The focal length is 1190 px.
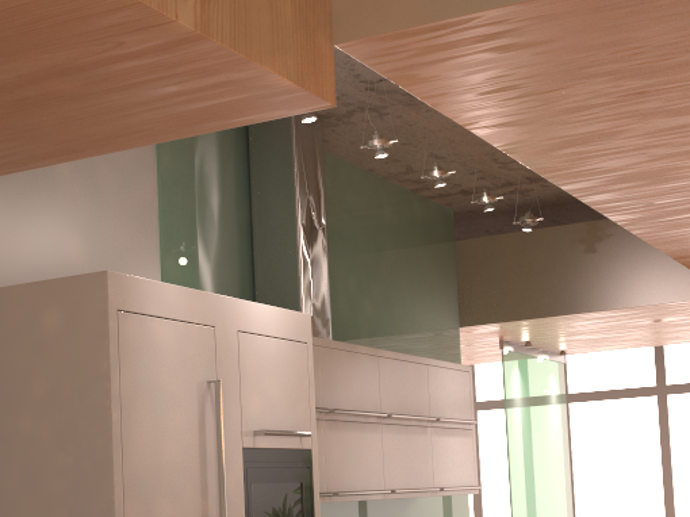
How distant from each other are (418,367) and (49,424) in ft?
9.25

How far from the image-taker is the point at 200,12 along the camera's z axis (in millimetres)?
2878

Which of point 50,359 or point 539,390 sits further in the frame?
point 539,390

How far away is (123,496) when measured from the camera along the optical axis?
12.0ft

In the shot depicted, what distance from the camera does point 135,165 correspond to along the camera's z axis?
515 centimetres

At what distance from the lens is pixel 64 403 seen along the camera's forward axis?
378 cm

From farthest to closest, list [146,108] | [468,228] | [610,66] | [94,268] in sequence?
1. [468,228]
2. [94,268]
3. [610,66]
4. [146,108]

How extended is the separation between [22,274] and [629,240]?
4049 millimetres

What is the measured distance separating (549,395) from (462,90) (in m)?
5.78

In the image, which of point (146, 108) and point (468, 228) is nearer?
point (146, 108)

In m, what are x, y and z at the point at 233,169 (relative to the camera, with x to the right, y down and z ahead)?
(-0.51, -0.40, 5.74)

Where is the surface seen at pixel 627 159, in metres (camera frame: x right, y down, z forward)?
(1.09, -0.39, 4.61)

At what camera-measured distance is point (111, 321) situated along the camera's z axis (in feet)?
12.3

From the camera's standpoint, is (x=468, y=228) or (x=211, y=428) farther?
(x=468, y=228)

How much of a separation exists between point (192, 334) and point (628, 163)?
1.83 m

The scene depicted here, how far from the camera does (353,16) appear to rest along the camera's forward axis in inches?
134

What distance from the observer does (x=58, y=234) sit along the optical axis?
184 inches

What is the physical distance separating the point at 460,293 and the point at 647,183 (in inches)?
115

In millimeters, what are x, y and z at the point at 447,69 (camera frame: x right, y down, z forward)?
(307, -556, 3625)

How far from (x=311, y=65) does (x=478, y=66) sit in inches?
22.7

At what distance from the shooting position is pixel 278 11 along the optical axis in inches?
125

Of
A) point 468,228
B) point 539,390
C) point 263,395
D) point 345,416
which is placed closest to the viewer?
point 263,395

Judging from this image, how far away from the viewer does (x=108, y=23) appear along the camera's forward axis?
2802mm
